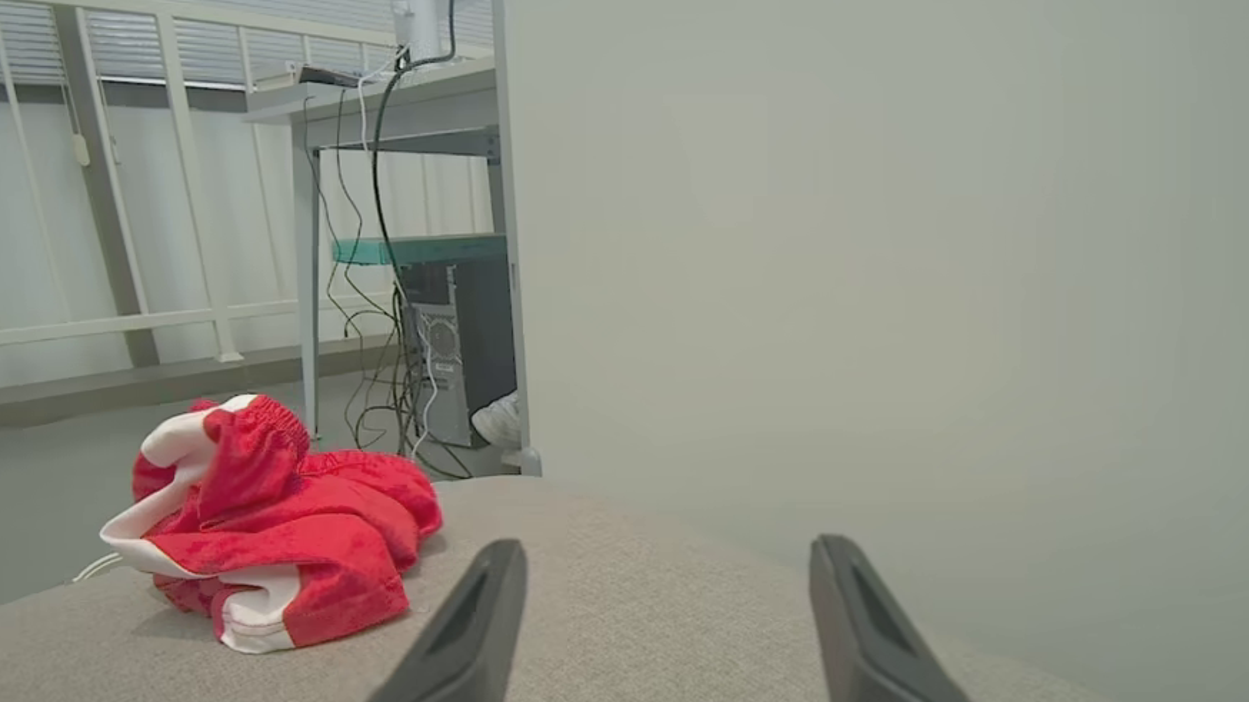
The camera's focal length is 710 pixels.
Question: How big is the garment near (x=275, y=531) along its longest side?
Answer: about 0.155 metres

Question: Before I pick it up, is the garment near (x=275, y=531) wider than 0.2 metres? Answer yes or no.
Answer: no

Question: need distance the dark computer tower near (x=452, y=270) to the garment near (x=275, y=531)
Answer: about 1.174 metres

